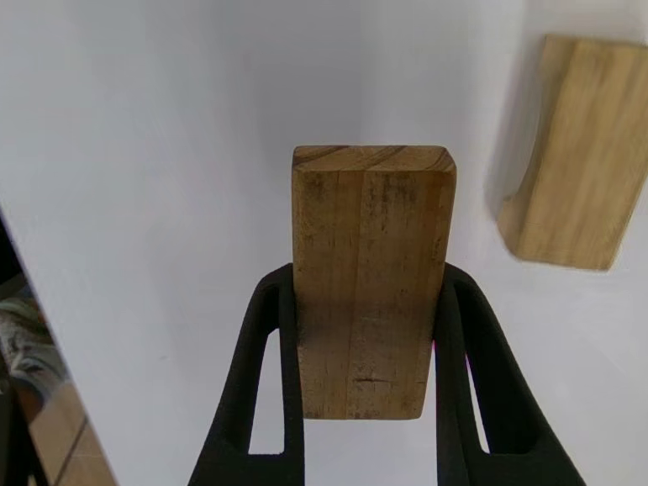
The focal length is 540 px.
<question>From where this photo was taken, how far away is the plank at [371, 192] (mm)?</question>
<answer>108 mm.</answer>
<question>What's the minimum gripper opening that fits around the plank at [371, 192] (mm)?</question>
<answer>32 mm.</answer>
